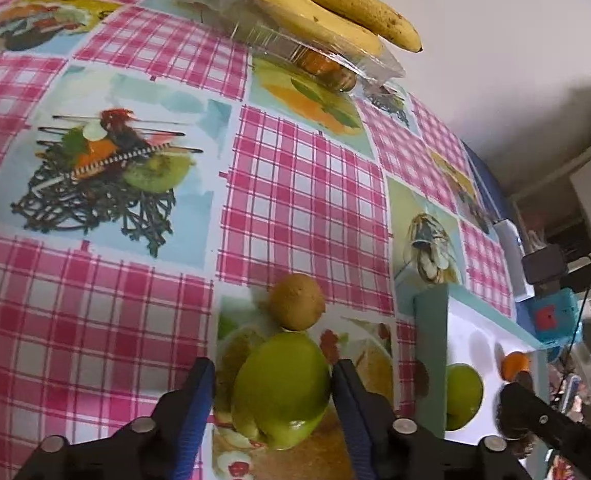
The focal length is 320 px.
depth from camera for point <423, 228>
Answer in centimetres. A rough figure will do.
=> Estimated at 25 cm.
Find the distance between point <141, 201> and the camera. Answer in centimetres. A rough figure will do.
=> Around 13 cm.
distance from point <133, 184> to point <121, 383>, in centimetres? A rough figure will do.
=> Somewhere around 9 cm.
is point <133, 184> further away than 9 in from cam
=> No
